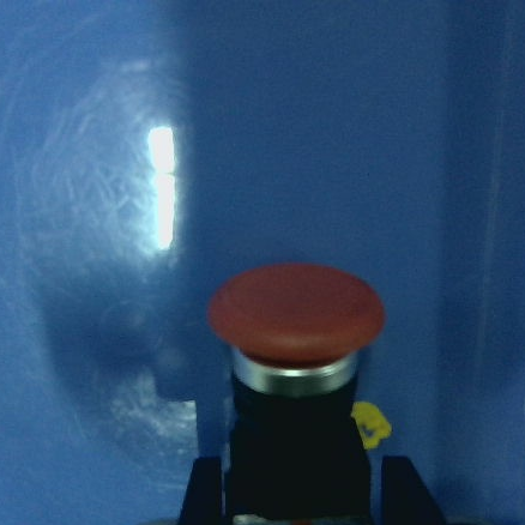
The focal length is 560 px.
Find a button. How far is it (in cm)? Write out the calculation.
Position in the image: (296, 313)
Edge pixels: (207, 315), (384, 315)
Apparent size = 384 − 207 = 177 px
True size ≈ 4.3 cm
Distance = focal length × true size / apparent size = 560 × 4.3 / 177 = 13.6 cm
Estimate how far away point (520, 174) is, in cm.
15.0
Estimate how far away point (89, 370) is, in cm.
16.4
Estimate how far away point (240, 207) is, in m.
0.145
